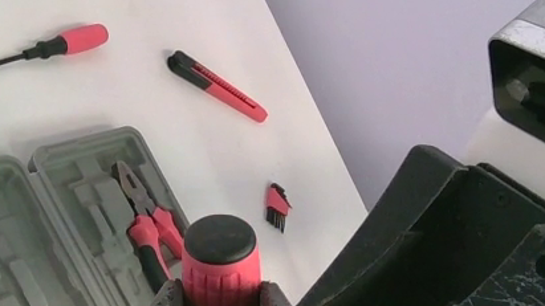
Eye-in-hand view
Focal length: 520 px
Is 'go left' good advice for getting the gripper to the small screwdriver near [81, 39], judging by the camera view?
yes
Which direction in the picture, left or right, would the small screwdriver near [81, 39] travel if it were pushed directly away from the gripper?
left
